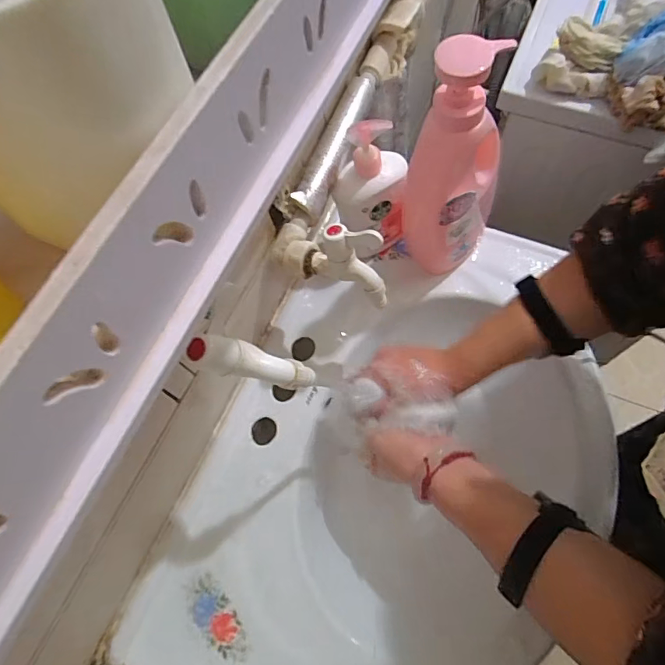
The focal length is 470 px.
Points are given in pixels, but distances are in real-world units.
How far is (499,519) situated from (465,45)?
391mm

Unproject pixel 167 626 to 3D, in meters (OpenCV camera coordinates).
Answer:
(-0.161, 0.290, 0.499)

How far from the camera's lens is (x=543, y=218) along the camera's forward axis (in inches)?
30.09

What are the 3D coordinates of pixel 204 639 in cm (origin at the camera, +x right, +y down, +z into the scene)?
(-12.3, 30.0, 49.2)

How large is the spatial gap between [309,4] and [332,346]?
446 mm

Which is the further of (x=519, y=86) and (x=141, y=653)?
(x=519, y=86)

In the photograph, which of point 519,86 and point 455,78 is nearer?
point 455,78

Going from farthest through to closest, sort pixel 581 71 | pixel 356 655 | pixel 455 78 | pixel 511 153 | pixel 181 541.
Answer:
pixel 511 153 → pixel 581 71 → pixel 181 541 → pixel 356 655 → pixel 455 78

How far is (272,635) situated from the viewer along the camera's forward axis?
484 millimetres

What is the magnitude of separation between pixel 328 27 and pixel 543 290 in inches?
13.51

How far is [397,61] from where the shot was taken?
1.885 ft

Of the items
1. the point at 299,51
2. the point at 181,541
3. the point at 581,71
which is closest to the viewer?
the point at 299,51

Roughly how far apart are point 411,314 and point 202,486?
31.5cm

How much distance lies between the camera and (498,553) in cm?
39.0

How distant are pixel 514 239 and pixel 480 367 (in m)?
0.233

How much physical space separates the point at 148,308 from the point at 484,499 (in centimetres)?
34.7

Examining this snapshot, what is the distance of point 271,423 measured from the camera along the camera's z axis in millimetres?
560

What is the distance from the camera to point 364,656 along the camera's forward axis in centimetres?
47.0

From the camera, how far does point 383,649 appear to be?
478 mm

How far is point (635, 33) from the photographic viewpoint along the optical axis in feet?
1.874

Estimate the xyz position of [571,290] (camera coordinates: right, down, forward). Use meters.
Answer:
(0.233, -0.042, 0.436)

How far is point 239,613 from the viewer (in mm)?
496

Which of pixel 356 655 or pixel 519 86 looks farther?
pixel 519 86
